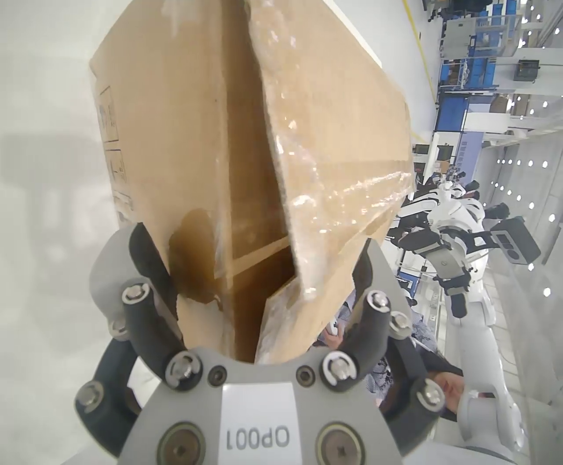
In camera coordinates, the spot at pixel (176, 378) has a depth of 55 millimetres.
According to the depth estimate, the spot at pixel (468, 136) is 5526 millimetres from the camera.
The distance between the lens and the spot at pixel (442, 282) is 352 millimetres.
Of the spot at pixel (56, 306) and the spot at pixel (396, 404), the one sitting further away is the spot at pixel (56, 306).
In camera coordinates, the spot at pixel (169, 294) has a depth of 95 millimetres.
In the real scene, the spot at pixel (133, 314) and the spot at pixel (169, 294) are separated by 25 millimetres, point to point.
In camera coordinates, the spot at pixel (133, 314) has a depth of 70 millimetres.
